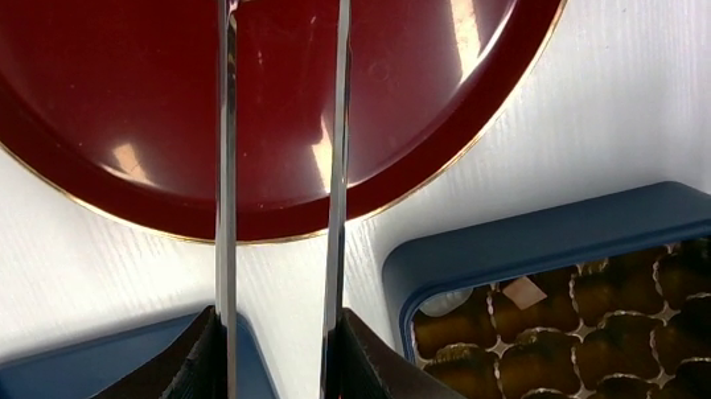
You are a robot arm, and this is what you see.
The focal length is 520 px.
If the camera rolled a half turn around its lens axis, which side of the image would the gridded tray at (615, 337) be on, right or left?
left
Swinging the camera left or right would put the lacquer-red plate at (74, 40) farther from the centre of view. Which is it?
right
Which way does the gridded tray at (615, 337) travel if it's shoved outward, away from the photo's middle, left or right?
right
